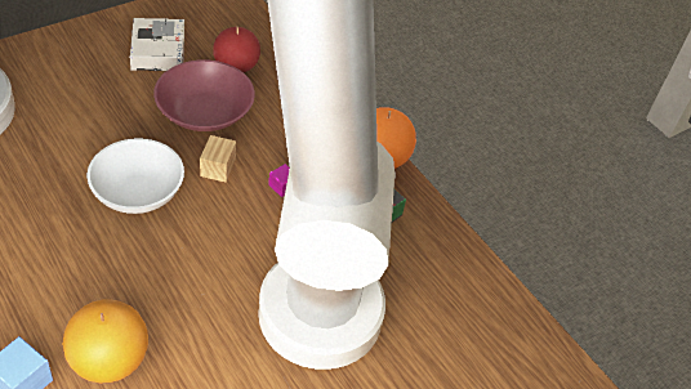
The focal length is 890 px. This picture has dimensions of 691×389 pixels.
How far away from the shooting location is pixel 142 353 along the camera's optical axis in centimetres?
81.7

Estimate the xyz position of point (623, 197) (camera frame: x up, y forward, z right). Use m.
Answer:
(-0.008, 2.292, 0.716)

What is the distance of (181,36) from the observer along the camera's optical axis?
1134 millimetres

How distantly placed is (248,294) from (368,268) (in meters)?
0.206

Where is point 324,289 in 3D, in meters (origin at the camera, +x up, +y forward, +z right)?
(-0.086, 0.812, -0.020)

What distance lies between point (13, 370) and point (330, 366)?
29.0cm

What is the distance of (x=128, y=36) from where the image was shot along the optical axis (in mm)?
1158

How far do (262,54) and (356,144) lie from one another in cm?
52.1

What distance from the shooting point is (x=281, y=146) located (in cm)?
106.0

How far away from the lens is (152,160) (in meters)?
1.006

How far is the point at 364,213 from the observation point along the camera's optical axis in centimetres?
72.8

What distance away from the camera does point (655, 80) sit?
2620mm

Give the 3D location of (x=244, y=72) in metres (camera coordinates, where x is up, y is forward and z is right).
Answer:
(0.157, 1.138, -0.131)

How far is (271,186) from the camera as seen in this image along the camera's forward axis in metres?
1.013

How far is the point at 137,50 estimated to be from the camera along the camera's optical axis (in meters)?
1.107
